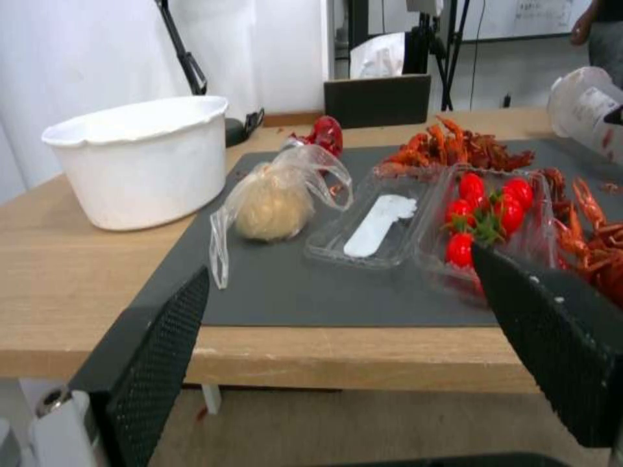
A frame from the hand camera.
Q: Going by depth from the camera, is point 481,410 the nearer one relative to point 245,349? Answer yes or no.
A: No
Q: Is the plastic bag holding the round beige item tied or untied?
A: It looks tied.
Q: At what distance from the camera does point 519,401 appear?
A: It's roughly 111.8cm from the lens.
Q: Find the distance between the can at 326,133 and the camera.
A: 49.8cm or so.
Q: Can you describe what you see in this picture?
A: A wooden table with a dark mat holds a white bowl, a beige item in a clear bag, clear plastic trays, small red tomatoes and piles of red crayfish, with your black gripper fingers in the foreground.
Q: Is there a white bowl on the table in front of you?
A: Yes, there is.
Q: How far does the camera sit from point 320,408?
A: 113.7cm or so.
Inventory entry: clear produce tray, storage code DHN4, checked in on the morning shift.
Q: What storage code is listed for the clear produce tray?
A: The storage code listed for the clear produce tray is DHN4.
